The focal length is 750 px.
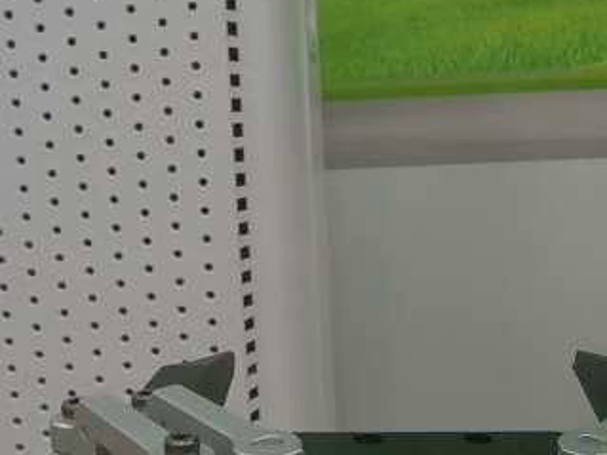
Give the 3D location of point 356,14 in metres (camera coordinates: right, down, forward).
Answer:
(0.066, -0.261, 0.909)

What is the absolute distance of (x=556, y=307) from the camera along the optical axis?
939 millimetres

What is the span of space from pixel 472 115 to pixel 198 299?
0.573 m

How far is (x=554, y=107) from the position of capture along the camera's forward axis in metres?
0.897

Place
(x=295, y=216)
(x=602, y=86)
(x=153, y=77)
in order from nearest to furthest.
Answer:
1. (x=153, y=77)
2. (x=295, y=216)
3. (x=602, y=86)

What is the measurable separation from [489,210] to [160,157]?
593mm

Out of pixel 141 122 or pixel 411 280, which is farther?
pixel 411 280

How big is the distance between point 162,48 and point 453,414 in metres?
0.717

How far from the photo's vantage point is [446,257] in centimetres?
94.8

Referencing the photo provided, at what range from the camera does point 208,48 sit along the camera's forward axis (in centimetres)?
41.4

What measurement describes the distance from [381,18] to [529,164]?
25.8 centimetres

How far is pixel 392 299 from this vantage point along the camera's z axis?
0.967 metres

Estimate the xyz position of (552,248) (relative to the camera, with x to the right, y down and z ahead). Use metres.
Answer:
(0.315, 0.027, 0.927)

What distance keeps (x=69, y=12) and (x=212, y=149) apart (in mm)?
109

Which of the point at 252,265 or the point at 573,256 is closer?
the point at 252,265

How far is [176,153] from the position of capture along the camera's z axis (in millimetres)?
425

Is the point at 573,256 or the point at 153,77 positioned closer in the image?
the point at 153,77

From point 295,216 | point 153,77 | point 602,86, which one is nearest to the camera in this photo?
point 153,77

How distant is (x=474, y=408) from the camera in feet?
3.206

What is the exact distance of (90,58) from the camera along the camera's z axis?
421mm

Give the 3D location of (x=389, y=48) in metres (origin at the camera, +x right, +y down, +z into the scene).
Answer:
(0.106, -0.220, 0.911)

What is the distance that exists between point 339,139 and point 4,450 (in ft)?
1.887

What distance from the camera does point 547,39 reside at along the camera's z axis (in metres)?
0.883
